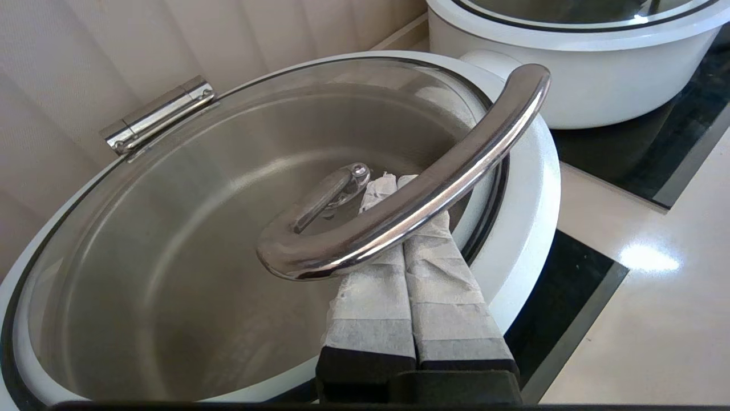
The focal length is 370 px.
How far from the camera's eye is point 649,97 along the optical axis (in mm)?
390

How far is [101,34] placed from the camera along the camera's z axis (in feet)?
1.169

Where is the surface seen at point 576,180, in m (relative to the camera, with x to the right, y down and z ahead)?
(0.219, -0.031, 0.384)

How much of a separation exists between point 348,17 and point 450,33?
7.05 inches

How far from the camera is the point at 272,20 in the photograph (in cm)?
45.3

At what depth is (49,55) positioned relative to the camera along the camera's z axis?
34.0 centimetres

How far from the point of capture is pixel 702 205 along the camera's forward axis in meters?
0.342

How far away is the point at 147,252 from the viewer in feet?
1.049

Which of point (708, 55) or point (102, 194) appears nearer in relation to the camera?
point (102, 194)

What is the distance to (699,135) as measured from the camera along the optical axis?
393 millimetres

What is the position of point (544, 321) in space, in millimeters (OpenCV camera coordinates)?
(147, 91, 302)

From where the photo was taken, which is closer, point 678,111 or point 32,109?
point 32,109

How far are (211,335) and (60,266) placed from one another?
0.123 meters

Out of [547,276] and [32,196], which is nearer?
[547,276]

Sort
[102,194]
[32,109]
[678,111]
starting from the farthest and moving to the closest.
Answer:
1. [678,111]
2. [32,109]
3. [102,194]

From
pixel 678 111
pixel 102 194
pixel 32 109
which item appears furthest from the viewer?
pixel 678 111

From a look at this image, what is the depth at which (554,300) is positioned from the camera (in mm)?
310

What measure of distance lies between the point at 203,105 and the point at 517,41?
0.311 meters

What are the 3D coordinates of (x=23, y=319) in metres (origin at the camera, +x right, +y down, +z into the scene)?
(-0.200, 0.064, 0.213)

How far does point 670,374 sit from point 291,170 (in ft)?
1.174

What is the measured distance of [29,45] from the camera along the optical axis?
0.327m

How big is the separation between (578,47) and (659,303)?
0.228 metres

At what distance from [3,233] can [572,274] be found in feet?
1.828
